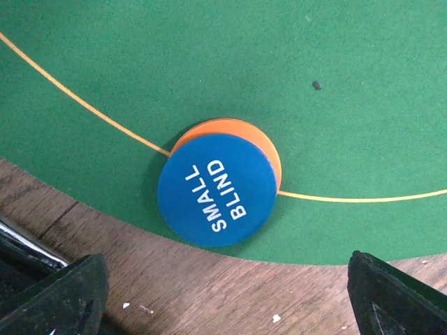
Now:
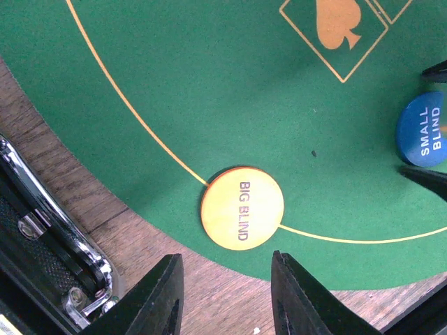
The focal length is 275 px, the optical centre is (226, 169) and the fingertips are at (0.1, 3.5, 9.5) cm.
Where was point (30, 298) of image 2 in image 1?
out of view
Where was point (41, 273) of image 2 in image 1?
out of view
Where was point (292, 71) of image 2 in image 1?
out of view
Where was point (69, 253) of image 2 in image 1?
[14, 266]
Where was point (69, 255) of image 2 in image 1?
[14, 268]
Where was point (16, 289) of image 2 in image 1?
out of view
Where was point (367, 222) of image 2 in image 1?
[409, 170]
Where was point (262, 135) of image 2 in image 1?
[233, 71]
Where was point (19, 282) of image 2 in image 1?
out of view
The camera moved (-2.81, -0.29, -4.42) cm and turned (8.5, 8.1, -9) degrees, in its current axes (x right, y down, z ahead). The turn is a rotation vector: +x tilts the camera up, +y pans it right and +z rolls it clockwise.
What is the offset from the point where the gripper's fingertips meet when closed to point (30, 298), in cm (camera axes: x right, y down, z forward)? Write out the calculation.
Same point in image 1: out of view, so can't triangulate
Depth by eye ~ 10.3 cm
Right of the camera ~ -7.5 cm
Down from the camera ~ 4.9 cm
Offset = (right, down, depth) - fingertips = (-7.5, 4.9, 10.3) - (0.1, 3.5, 9.5) = (-7.6, 1.4, 0.8) cm
Between the fingers? no
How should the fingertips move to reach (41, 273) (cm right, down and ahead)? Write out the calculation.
Same point in image 1: out of view, so can't triangulate
Depth by eye ~ 11.0 cm
Right of the camera = (x - centre x) * depth / focal length = (41 - 226) * 11.0 / 275 = -7.4 cm
Down from the camera = (y - centre y) * depth / focal length = (273 - 169) * 11.0 / 275 = 4.2 cm
Offset = (right, down, depth) - fingertips = (-7.4, 4.2, 11.0) - (0.1, 3.5, 9.5) = (-7.5, 0.7, 1.5) cm
Between the fingers? no
